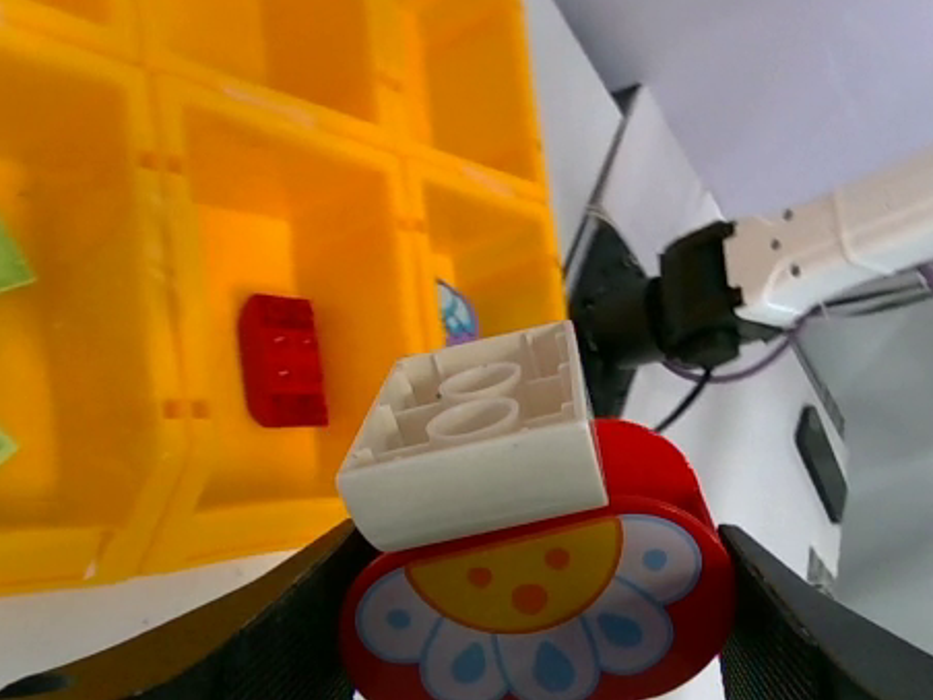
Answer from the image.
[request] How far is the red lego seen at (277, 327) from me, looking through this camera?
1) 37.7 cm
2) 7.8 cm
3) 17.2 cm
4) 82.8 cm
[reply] 1
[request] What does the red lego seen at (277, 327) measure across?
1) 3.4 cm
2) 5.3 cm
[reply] 1
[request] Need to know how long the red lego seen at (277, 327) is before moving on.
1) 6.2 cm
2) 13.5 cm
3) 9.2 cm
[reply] 1
